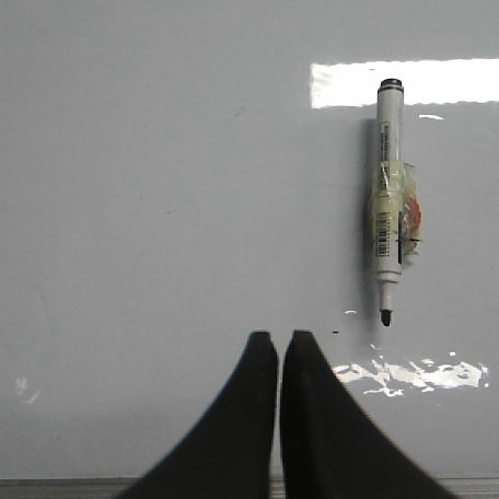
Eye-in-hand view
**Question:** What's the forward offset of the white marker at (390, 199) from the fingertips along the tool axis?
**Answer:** 6.6 in

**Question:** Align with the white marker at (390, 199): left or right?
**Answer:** right

